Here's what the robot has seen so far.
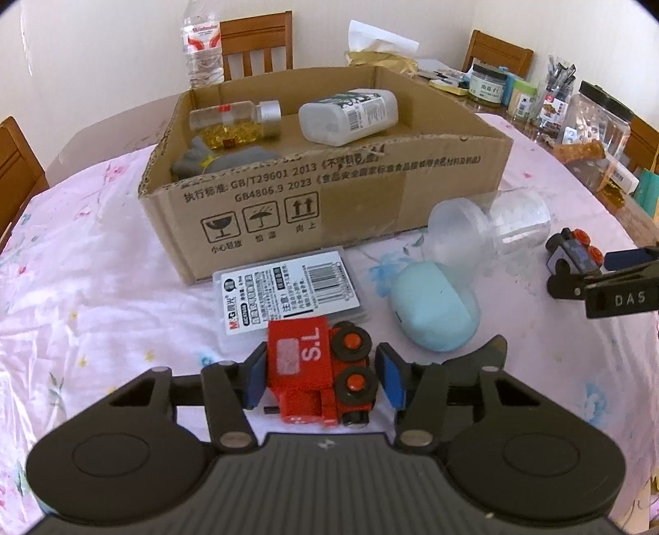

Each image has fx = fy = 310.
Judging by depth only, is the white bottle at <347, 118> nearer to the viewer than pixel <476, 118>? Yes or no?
No.
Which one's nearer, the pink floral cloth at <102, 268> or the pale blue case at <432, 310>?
The pale blue case.
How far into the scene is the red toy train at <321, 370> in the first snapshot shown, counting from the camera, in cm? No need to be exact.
13 cm.
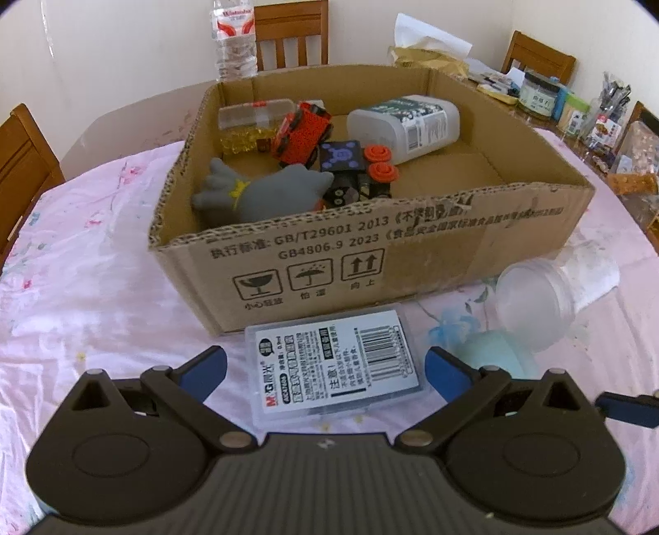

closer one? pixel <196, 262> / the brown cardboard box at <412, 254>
Pixel <196, 262>.
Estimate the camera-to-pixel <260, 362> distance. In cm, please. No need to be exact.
15 cm.
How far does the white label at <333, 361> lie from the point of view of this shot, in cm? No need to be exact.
15 cm.
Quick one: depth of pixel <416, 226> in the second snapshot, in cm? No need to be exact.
13 cm.
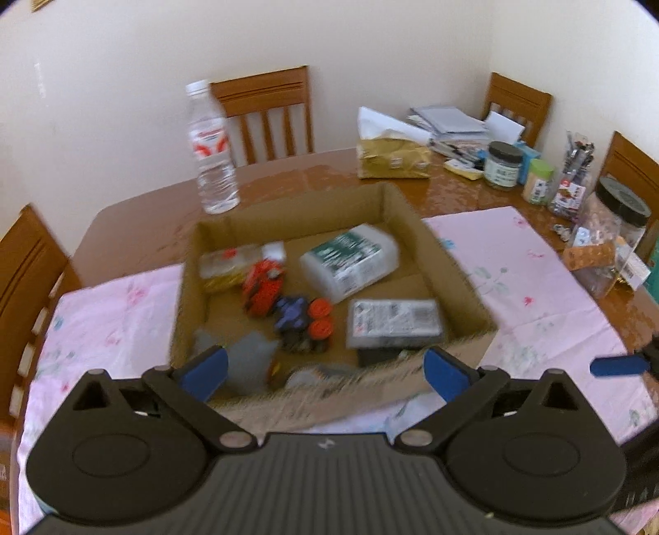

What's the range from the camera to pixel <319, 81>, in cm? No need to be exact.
108 cm.
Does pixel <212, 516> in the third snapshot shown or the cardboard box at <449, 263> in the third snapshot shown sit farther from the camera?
The cardboard box at <449, 263> in the third snapshot shown.
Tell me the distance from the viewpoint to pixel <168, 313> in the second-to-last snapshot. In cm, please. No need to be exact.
17 cm.
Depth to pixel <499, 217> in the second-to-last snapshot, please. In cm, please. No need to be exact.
13 cm.
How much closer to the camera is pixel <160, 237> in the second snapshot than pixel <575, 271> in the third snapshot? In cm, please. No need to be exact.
22 cm.
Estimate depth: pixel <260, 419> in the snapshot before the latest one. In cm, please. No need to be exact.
14 cm.
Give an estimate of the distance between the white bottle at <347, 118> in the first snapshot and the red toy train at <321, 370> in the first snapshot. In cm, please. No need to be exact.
22 cm.
